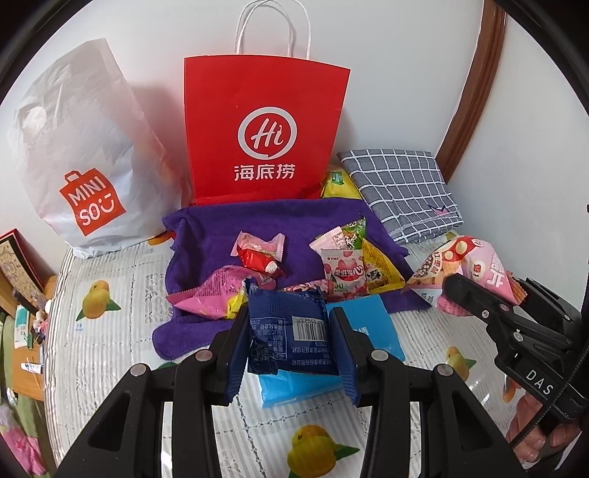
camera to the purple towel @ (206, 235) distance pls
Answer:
346mm
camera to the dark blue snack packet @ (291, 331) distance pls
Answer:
100mm
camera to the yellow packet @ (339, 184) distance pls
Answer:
428mm
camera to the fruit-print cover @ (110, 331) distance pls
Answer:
217mm
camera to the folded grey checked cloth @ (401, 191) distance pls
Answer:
457mm
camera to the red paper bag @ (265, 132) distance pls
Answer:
285mm
